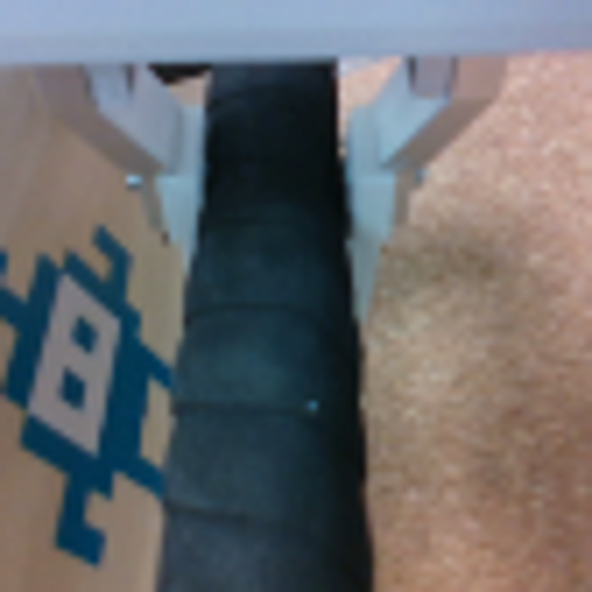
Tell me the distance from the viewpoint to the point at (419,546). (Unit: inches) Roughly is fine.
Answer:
approximately 10 inches
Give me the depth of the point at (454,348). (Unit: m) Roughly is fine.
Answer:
approximately 0.28 metres
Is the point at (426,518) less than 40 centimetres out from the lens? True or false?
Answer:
true
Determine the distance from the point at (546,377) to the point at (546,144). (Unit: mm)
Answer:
approximately 111 millimetres
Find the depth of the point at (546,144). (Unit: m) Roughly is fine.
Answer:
approximately 0.32 metres
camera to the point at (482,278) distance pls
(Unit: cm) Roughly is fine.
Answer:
approximately 30 centimetres
